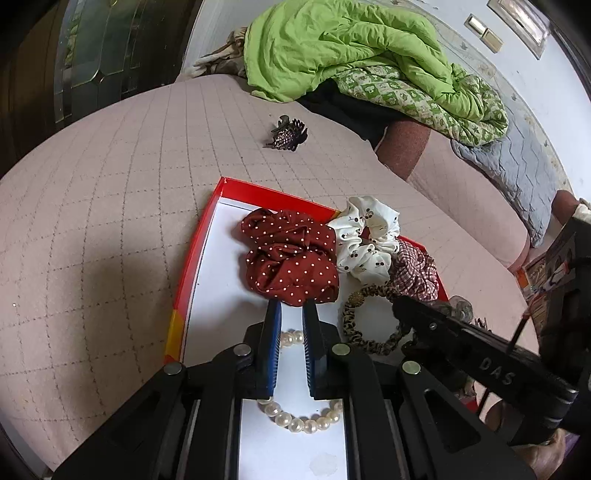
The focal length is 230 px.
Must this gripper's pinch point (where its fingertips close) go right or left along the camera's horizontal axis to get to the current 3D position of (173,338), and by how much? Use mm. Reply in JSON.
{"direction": "left", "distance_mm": 60}

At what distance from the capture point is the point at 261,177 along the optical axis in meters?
0.26

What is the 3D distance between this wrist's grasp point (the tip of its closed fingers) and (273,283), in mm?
20

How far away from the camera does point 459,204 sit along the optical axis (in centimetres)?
55.0

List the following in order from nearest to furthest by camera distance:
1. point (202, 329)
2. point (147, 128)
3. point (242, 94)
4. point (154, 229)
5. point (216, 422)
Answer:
point (216, 422), point (202, 329), point (154, 229), point (147, 128), point (242, 94)

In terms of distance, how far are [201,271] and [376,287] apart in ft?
0.47

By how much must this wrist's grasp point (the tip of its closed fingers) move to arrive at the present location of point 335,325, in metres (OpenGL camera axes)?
(0.033, -0.026, -0.036)

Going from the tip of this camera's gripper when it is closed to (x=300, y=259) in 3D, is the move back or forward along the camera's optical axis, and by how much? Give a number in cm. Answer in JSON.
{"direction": "forward", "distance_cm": 2.0}

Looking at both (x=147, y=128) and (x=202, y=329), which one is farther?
(x=147, y=128)

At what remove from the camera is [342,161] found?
40.0 centimetres

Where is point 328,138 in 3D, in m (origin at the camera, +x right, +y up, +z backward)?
(0.075, 0.231, -0.440)

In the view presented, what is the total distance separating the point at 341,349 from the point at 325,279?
76 mm

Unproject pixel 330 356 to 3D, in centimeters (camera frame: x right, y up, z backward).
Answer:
(1.3, -3.9, -7.5)

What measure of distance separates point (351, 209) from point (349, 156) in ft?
0.91

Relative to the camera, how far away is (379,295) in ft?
0.64

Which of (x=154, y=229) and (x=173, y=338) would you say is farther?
(x=154, y=229)

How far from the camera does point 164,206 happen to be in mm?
178

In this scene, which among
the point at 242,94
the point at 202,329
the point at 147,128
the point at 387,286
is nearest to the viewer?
the point at 202,329

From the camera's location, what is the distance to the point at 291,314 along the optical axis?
158mm

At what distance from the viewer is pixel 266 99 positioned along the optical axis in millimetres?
441

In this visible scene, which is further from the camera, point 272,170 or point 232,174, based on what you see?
point 272,170

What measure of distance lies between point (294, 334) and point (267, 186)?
0.569 feet

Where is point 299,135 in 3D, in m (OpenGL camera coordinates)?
(0.009, 0.178, -0.331)

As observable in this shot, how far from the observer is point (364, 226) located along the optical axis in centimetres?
21.1

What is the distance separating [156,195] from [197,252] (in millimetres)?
89

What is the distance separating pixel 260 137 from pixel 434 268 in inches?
12.39

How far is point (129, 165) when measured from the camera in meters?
0.19
